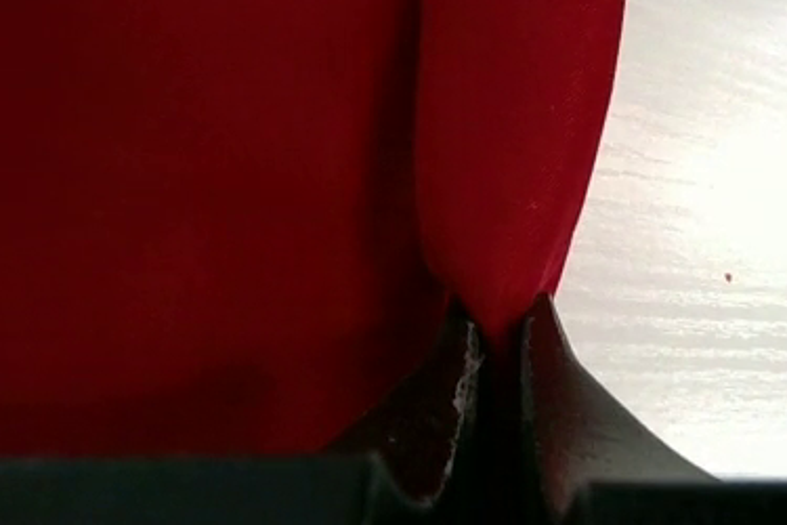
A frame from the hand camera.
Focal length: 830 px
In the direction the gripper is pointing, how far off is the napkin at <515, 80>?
About 3 cm, forward only.
